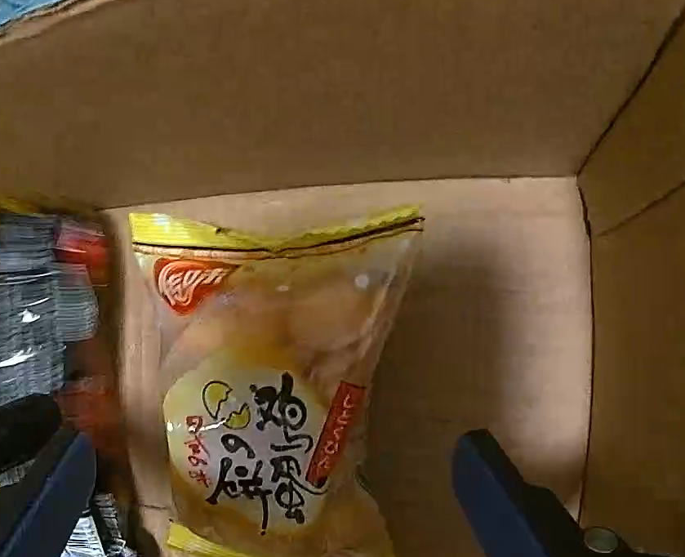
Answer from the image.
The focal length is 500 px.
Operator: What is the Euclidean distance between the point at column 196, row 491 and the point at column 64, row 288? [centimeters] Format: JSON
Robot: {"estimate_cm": 8.0}
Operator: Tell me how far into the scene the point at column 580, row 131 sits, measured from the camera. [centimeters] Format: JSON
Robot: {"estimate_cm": 11.4}
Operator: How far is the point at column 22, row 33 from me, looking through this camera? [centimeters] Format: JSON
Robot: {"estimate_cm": 7.1}
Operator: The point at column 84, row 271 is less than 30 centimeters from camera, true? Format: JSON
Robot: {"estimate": true}
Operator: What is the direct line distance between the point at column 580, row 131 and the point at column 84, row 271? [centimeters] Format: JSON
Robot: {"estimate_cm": 15.8}
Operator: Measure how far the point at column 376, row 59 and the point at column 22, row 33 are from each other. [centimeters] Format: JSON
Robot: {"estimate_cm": 6.7}
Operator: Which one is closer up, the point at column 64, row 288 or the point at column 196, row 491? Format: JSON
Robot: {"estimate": "point at column 196, row 491"}
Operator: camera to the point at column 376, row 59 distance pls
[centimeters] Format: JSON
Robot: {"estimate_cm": 9.0}
